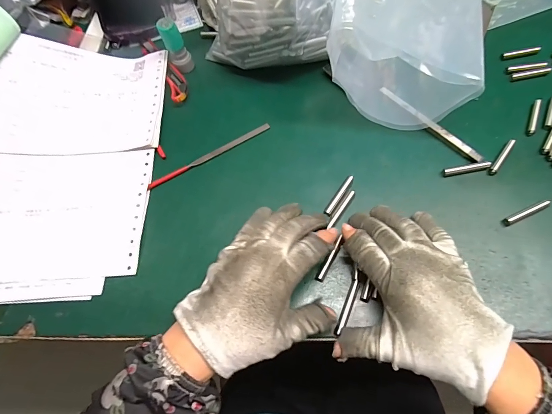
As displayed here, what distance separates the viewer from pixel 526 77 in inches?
13.82

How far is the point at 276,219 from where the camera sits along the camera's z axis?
0.973ft

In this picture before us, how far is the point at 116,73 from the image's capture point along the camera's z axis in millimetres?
423

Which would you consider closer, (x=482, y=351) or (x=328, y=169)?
(x=482, y=351)

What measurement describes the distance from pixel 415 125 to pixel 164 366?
12.57 inches

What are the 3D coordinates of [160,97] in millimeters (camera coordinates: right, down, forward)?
(-132, -128, 397)

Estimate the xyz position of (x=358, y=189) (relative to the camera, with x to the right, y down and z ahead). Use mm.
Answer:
(86, -18, 324)

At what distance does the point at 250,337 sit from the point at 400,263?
0.124m

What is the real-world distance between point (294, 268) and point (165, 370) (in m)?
0.111

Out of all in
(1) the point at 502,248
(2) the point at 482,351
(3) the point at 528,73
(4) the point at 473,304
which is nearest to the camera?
(2) the point at 482,351

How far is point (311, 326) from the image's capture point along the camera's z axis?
0.247m

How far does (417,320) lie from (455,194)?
15.4 cm

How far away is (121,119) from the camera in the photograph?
391mm

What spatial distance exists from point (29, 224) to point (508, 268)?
1.516ft

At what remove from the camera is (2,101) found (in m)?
0.394

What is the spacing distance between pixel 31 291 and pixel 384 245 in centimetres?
31.9

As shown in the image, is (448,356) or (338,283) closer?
(448,356)

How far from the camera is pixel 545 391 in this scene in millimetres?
186

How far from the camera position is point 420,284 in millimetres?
224

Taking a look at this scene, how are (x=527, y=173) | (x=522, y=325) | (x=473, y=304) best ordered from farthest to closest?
(x=527, y=173) > (x=522, y=325) > (x=473, y=304)

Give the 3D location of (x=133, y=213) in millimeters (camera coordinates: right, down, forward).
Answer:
(-138, 6, 338)

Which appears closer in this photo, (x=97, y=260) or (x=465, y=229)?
(x=465, y=229)

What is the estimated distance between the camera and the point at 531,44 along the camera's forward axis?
1.238 ft
